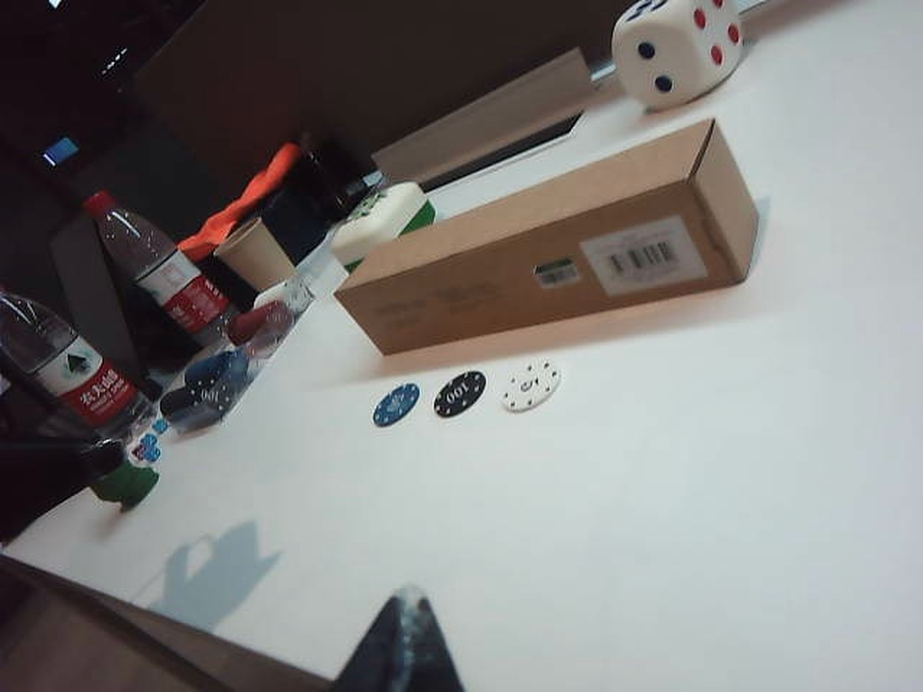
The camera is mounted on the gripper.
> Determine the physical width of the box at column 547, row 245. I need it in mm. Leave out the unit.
90
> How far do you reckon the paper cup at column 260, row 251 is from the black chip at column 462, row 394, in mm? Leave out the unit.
514
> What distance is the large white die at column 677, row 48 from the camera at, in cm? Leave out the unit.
53.7
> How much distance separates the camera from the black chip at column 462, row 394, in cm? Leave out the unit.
41.4
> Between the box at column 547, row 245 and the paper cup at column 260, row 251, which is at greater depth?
paper cup
